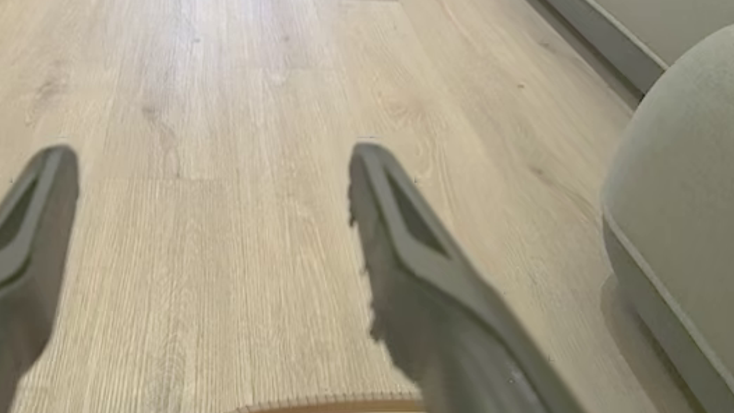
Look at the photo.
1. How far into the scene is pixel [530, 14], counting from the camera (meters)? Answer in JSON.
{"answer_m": 1.456}
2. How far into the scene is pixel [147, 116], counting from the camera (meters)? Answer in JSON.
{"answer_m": 0.980}
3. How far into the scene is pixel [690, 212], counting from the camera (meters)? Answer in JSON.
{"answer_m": 0.651}
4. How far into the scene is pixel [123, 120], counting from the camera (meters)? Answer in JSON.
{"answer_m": 0.959}
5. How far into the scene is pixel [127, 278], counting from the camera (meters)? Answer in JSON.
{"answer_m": 0.745}
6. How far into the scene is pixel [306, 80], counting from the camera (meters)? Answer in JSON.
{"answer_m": 1.126}
